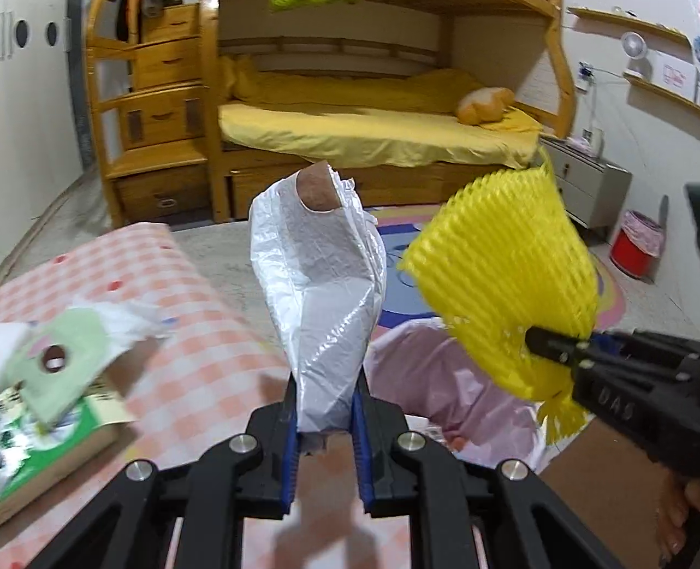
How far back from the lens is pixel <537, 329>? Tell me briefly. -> Roughly 177mm from the viewpoint.
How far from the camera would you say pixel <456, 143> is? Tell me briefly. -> Roughly 1379mm from the viewpoint.
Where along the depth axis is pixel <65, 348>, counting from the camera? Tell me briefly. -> Somewhere near 148mm.
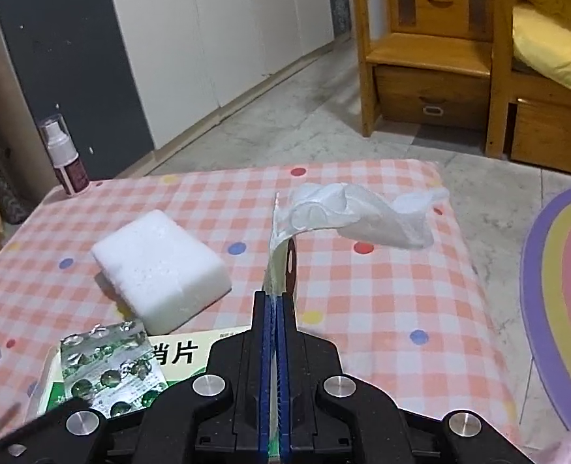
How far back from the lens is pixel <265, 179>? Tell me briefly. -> Roughly 396mm from the viewpoint.
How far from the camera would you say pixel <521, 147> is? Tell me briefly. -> Roughly 1061mm from the viewpoint.
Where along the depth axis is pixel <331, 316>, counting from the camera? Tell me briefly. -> Somewhere near 252mm.
